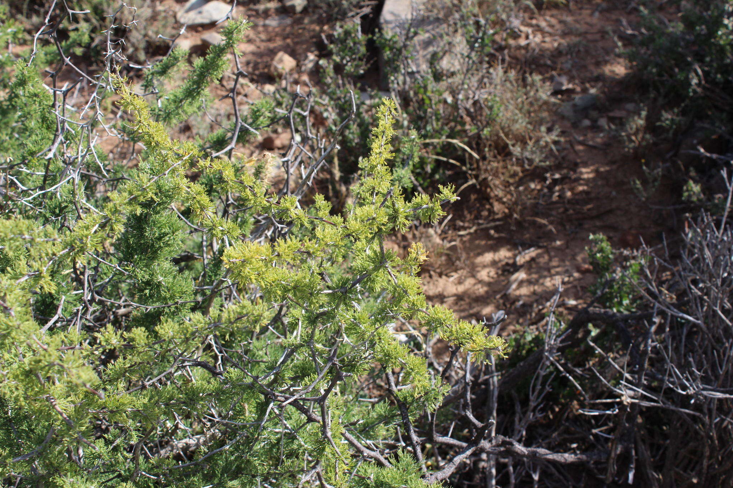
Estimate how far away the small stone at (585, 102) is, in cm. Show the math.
Opposite edges: (573, 104), (597, 97)
Actual size ~ 22.2 cm
Apparent size = sqrt((597 - 573)**2 + (104 - 97)**2) = 25 px
Focal length ~ 510 px
Distance from the camera = focal length * actual size / apparent size = 510 * 22.2 / 25 = 452.9 cm
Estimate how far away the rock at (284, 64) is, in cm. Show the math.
Opposite edges: (289, 55), (274, 77)
Actual size ~ 25.8 cm
Apparent size = sqrt((289 - 274)**2 + (77 - 55)**2) = 27 px
Distance from the camera = focal length * actual size / apparent size = 510 * 25.8 / 27 = 487.3 cm
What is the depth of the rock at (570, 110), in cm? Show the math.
Opposite edges: (564, 102), (574, 121)
Actual size ~ 18.5 cm
Apparent size = sqrt((574 - 564)**2 + (121 - 102)**2) = 21 px
Distance from the camera = focal length * actual size / apparent size = 510 * 18.5 / 21 = 449.3 cm
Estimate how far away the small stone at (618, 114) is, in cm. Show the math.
Opposite edges: (606, 113), (628, 114)
Actual size ~ 17.8 cm
Apparent size = sqrt((628 - 606)**2 + (114 - 113)**2) = 22 px
Distance from the camera = focal length * actual size / apparent size = 510 * 17.8 / 22 = 412.6 cm
